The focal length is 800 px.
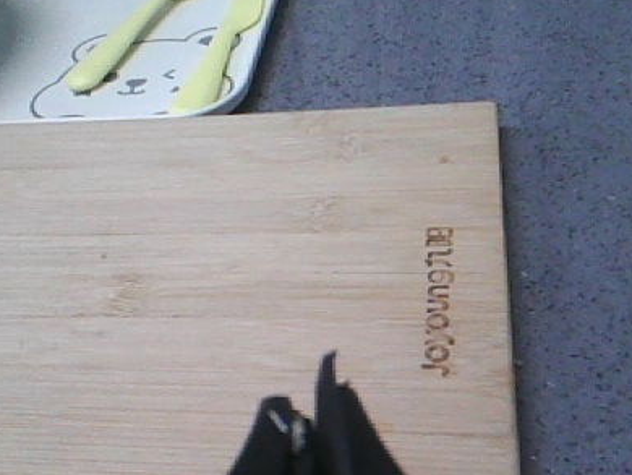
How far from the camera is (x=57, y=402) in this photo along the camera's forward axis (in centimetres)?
27.0

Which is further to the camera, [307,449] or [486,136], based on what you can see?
[486,136]

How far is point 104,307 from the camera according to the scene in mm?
300

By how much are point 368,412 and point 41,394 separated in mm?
113

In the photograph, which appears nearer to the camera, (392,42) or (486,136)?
(486,136)

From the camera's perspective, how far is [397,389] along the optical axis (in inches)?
10.06

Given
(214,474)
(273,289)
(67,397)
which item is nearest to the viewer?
(214,474)

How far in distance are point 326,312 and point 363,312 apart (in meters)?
0.013

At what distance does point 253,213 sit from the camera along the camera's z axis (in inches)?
12.93

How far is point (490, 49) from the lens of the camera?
1.400 feet

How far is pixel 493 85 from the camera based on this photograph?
402 millimetres

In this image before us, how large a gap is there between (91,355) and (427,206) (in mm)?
139

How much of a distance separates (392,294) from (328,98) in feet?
0.521

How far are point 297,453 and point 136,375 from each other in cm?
19.1

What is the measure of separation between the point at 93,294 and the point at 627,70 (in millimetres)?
274

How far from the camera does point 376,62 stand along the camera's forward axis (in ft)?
1.418

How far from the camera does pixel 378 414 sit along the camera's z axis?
250 mm

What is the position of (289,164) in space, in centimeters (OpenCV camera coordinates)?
(-1.2, -3.2, 34.8)

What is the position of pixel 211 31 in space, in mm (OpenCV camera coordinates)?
(-63, -123, 476)

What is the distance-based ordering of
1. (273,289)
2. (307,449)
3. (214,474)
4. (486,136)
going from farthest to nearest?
(486,136), (273,289), (214,474), (307,449)

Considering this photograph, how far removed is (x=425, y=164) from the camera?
1.102ft

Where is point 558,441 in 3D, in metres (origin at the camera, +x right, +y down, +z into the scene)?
(0.076, 0.064, 0.254)

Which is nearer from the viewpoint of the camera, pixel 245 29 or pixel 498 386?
pixel 498 386
